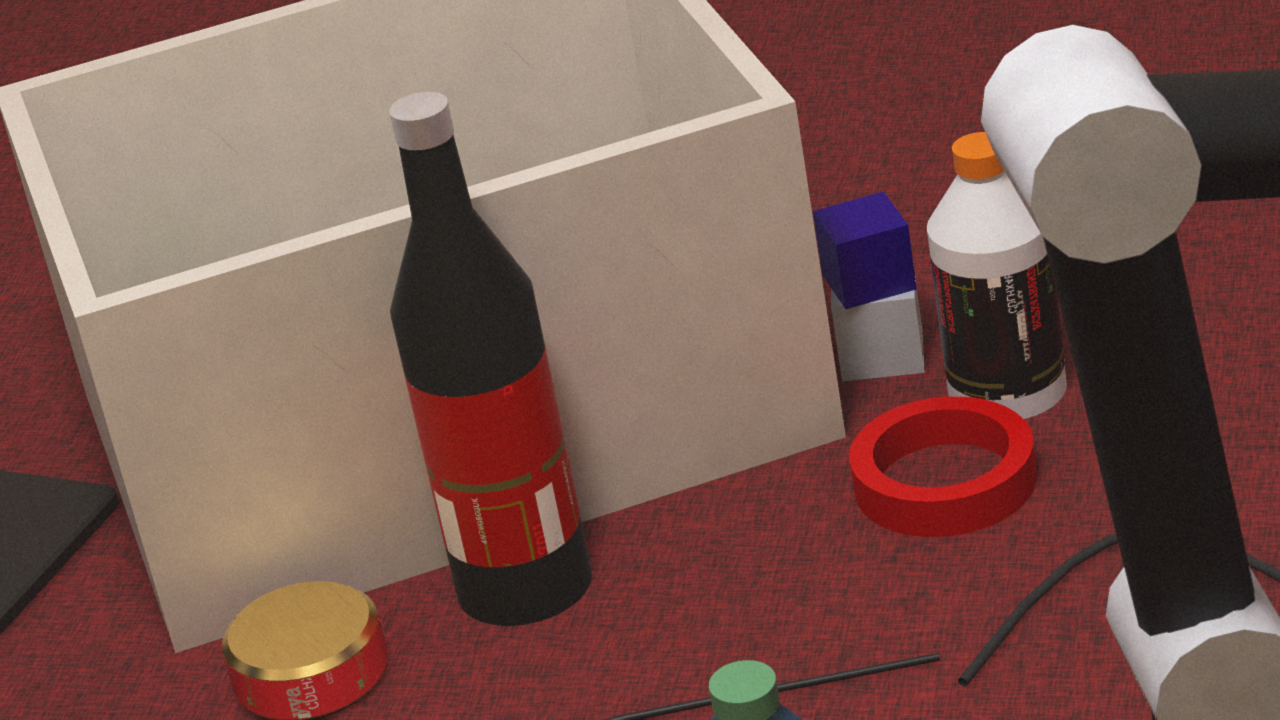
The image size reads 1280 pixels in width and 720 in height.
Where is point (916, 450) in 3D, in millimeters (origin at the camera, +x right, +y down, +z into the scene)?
(157, 51, 1799)

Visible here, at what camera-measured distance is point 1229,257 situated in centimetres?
192.0

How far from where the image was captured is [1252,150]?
1.178 meters

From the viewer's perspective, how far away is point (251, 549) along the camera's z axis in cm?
173.2

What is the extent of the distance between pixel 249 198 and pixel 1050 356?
50.8 centimetres

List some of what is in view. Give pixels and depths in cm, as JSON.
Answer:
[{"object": "bottle", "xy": [994, 289], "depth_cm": 176.2}, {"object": "can", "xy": [305, 651], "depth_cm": 167.0}]

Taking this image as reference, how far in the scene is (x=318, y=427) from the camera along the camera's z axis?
170.9 cm

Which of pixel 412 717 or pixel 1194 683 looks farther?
pixel 412 717

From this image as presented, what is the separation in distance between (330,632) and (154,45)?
0.417 m

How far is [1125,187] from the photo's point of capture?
114.9cm

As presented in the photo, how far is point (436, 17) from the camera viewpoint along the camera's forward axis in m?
1.935

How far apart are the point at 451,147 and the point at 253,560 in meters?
0.283

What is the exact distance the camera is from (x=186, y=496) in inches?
67.06

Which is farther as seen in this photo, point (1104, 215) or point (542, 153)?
point (542, 153)

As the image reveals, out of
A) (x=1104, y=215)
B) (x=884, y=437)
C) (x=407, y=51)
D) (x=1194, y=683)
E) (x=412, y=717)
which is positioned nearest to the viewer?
(x=1104, y=215)

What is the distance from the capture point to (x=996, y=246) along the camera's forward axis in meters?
1.749

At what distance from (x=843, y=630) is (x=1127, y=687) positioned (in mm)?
159

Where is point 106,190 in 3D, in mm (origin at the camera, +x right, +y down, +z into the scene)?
(-324, -103, 1920)
